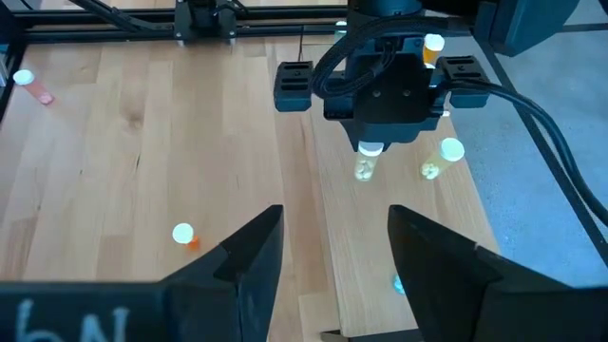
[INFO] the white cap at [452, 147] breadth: 2.7 centimeters.
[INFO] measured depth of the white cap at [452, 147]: 33.5 centimeters.
